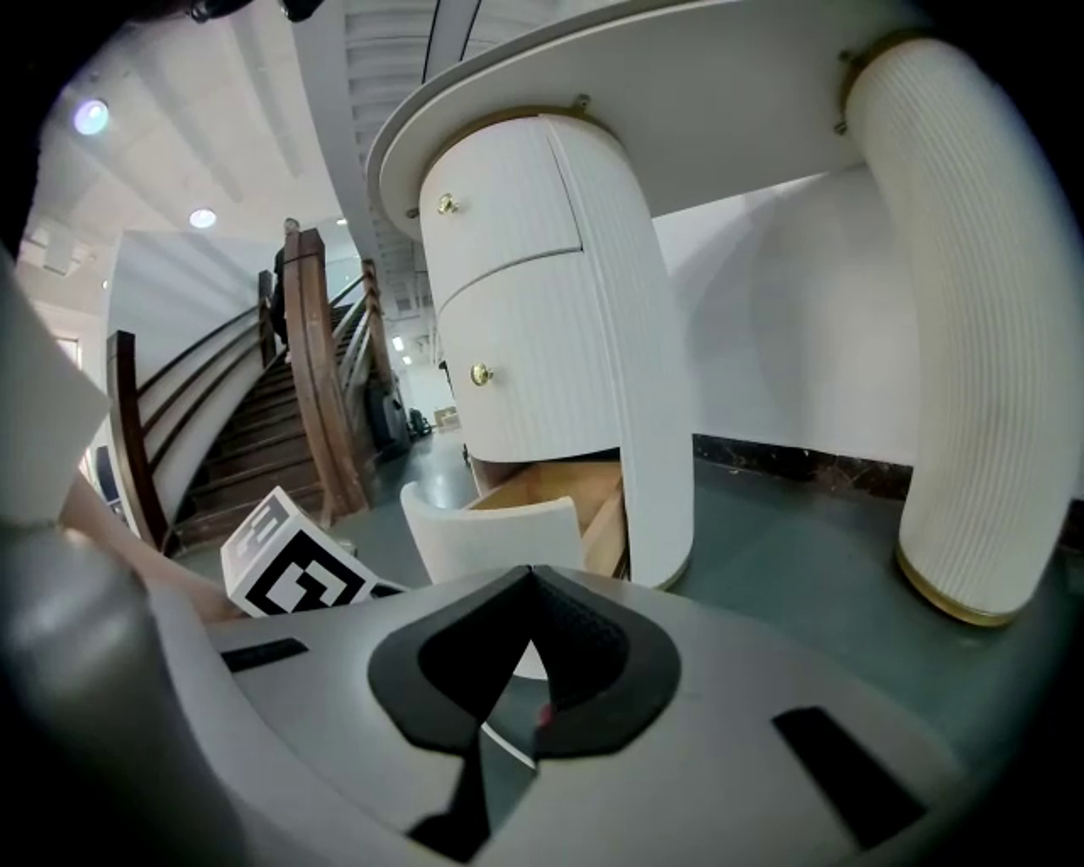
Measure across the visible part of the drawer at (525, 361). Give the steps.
Physical size ≈ 21.9 cm
Endpoints: (509, 269), (543, 457)
Apparent size = √((543 - 509)² + (457 - 269)²) = 191 px
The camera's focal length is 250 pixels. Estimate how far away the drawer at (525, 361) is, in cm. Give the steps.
Depth = focal length × physical size / apparent size = 250 × 21.9 / 191 = 28.7 cm
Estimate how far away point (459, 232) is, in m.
0.257
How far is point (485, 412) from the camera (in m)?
0.318
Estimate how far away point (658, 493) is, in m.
0.320
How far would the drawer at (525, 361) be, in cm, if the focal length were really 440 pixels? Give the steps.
Depth = focal length × physical size / apparent size = 440 × 21.9 / 191 = 50.5 cm
